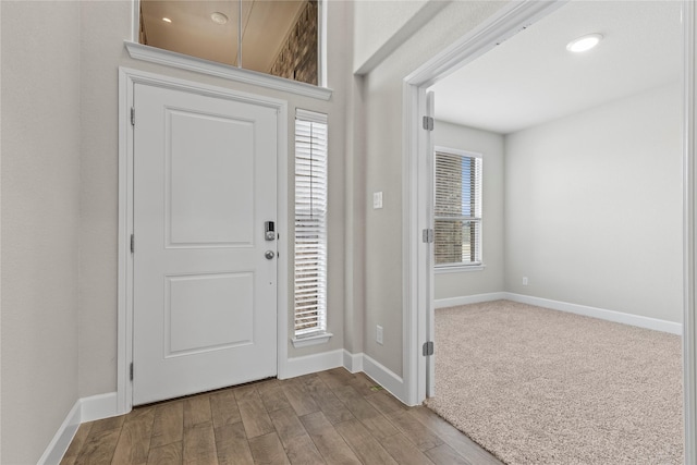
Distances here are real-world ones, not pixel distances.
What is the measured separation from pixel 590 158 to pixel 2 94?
5316 millimetres

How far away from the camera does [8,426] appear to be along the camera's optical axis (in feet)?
3.61

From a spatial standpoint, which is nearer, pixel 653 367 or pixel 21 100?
pixel 21 100

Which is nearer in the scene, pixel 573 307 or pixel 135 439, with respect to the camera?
pixel 135 439

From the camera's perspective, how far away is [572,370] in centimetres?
250

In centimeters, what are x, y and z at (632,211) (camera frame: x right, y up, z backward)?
(335, 24, -375)

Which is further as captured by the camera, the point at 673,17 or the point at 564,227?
the point at 564,227

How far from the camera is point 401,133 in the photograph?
2.12 meters

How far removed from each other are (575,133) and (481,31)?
367 centimetres

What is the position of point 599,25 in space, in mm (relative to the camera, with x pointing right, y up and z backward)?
(1953, 1610, -2473)

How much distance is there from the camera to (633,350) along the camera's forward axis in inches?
116

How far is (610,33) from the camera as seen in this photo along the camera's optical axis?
257cm

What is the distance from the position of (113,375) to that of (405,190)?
210 centimetres

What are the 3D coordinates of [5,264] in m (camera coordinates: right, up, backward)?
(-1.19, -0.11, -1.10)

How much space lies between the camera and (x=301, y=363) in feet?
7.96

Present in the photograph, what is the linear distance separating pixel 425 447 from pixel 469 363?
3.91 ft

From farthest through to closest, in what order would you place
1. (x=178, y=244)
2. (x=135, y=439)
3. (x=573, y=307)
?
(x=573, y=307) → (x=178, y=244) → (x=135, y=439)

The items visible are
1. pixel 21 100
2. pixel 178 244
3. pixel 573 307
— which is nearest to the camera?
pixel 21 100

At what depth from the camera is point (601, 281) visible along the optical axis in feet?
13.3

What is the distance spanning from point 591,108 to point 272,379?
4.89 m

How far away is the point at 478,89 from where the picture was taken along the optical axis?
3.58 m

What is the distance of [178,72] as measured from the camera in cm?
208

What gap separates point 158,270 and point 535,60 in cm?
363
